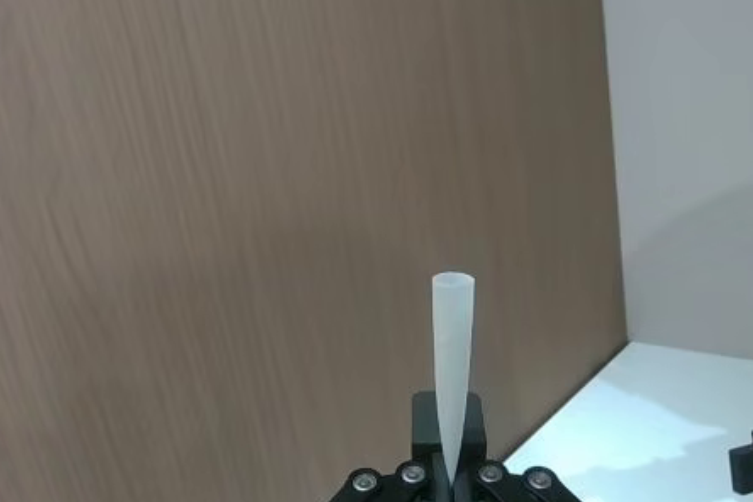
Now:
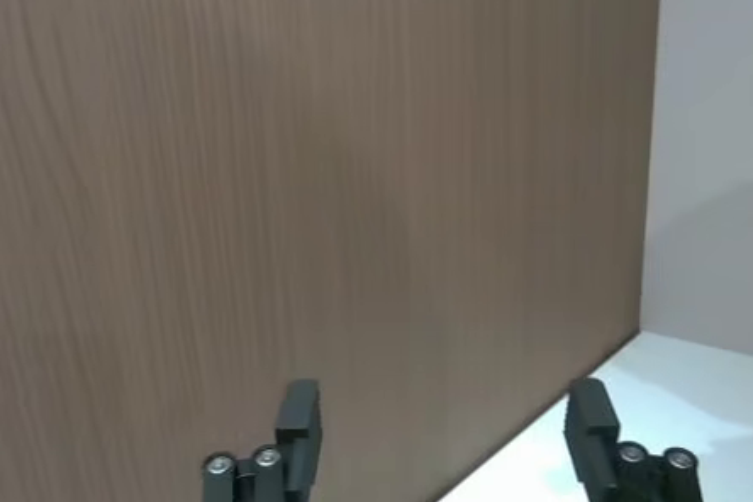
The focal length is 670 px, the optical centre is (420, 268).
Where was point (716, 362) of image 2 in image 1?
[696, 365]
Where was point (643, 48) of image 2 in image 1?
[594, 88]
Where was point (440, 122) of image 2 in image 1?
[397, 201]
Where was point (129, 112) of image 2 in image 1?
[131, 254]
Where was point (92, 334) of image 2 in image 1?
[121, 427]
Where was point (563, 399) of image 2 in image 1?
[554, 416]
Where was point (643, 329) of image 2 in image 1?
[631, 340]
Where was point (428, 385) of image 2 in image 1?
hidden
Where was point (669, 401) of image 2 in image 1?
[649, 408]
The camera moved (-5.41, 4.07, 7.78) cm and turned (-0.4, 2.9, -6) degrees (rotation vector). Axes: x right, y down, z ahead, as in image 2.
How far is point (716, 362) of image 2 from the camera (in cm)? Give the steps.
Match in image 1: (696, 365)
Lens distortion: small
With the camera's turn undone = (696, 365) rotated by (0.4, -2.9, 6) degrees = (646, 384)
Disparity in x = 646 - 716 = -70 px
Pixels from centre = 646 - 420 = 226 px
Depth = (focal length * move right - pixels from centre * move ahead) / disparity = (670 * (-5.41) - 226 * 7.78) / (-70) = (-3624.7 - 1758.28) / (-70) = -5382.98 / (-70) = 76.9 cm
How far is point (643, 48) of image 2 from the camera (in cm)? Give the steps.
Match in image 1: (594, 88)
Lens distortion: small
With the camera's turn undone = (594, 88) rotated by (0.4, -2.9, 6) degrees = (576, 102)
Disparity in x = 576 - 643 = -67 px
Pixels from centre = 576 - 420 = 156 px
Depth = (focal length * move right - pixels from centre * move ahead) / disparity = (670 * (-5.41) - 156 * 7.78) / (-67) = (-3624.7 - 1213.68) / (-67) = -4838.38 / (-67) = 72.2 cm
